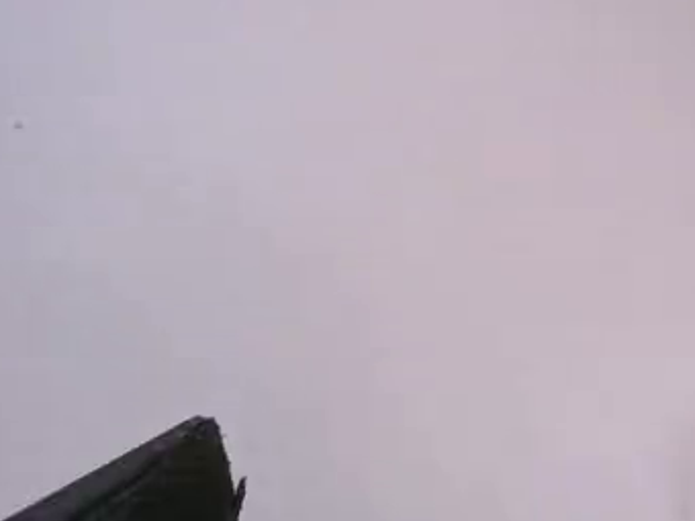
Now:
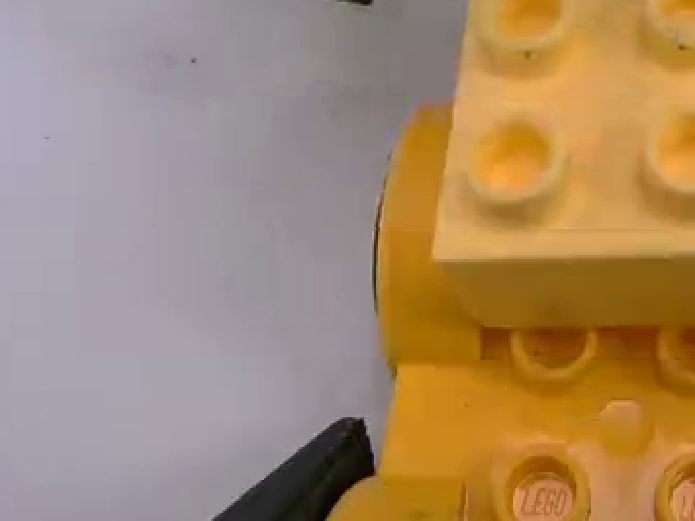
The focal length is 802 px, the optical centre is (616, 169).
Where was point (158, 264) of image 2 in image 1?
[685, 302]
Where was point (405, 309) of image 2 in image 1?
out of view
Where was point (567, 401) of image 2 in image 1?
out of view
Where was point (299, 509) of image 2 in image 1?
on the gripper
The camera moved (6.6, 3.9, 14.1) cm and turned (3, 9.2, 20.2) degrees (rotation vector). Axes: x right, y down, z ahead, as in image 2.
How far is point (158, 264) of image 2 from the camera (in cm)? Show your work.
In image 1: (685, 302)
Lens distortion: small
With the camera's turn undone = (685, 302) rotated by (-3, -9.2, -20.2) degrees = (608, 334)
Parallax in x = 608 - 158 = 450 px
Pixels from centre = 608 - 616 = -8 px
Depth = (focal length * move right - pixels from centre * move ahead) / parallax = (802 * 6.6 - (-8) * 14.1) / 450 = (5293.2 - (-112.8)) / 450 = 5406 / 450 = 12.0 cm
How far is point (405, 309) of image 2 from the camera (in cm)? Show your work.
In image 1: out of view, so can't triangulate
Estimated depth ≈ 8.6 cm
